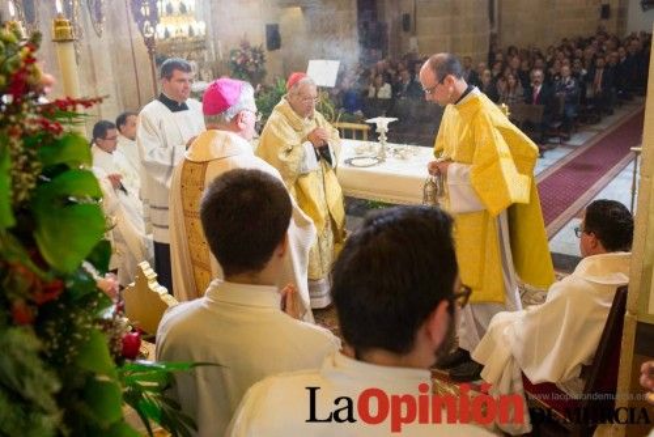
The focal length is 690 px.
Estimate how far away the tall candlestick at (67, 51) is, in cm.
186.3
